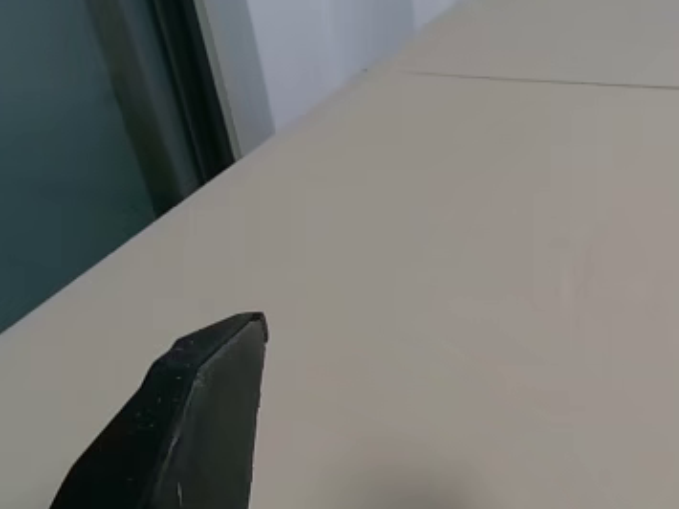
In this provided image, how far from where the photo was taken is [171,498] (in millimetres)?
84

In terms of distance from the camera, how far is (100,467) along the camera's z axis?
8.4 centimetres

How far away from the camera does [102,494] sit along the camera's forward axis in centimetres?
8.1

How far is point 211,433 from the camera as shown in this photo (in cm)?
9.9

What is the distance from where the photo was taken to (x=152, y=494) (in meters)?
0.080
